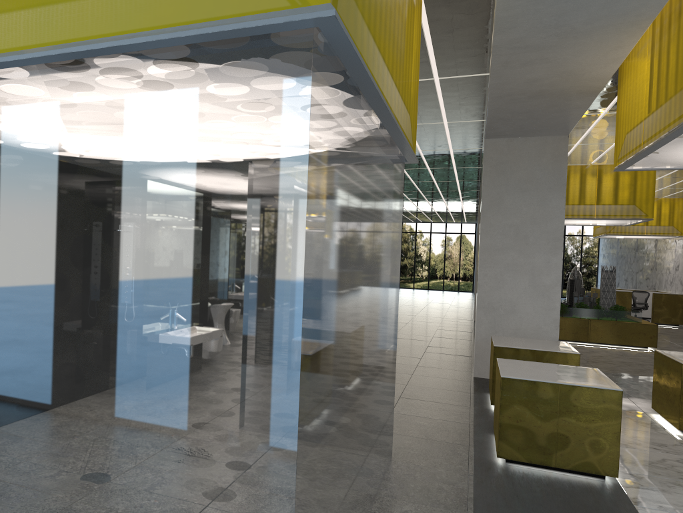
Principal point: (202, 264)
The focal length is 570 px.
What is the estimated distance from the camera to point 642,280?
3274cm

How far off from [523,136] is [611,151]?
6165mm

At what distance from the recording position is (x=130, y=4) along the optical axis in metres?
3.57

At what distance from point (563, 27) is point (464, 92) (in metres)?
4.63

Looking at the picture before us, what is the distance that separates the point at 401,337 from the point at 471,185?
31.4 ft

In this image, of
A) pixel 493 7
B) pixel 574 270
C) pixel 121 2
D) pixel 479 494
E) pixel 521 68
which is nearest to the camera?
pixel 121 2

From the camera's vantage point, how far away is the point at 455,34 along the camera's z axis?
8.30 m

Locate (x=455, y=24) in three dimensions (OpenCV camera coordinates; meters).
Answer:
(3.53, -3.36, 7.95)

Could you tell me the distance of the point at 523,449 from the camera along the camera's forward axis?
7.18 m

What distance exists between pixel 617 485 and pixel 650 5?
5422 mm

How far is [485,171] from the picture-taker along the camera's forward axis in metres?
12.8

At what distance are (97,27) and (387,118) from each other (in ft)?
9.08

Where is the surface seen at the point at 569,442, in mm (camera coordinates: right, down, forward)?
(4475, 2168, 6970)

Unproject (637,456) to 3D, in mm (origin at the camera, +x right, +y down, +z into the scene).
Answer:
(6000, 2642, 7869)

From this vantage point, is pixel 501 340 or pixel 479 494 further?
pixel 501 340

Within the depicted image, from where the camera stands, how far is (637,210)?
708 inches

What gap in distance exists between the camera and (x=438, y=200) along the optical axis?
31.0m

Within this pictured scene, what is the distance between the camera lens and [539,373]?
298 inches

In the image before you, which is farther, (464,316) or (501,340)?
(464,316)

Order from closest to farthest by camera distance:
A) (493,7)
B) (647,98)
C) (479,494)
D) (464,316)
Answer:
(479,494) < (493,7) < (647,98) < (464,316)

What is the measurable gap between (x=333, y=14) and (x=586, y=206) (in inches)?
770

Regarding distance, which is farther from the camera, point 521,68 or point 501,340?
point 501,340

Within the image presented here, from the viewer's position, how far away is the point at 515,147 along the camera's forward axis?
41.0ft
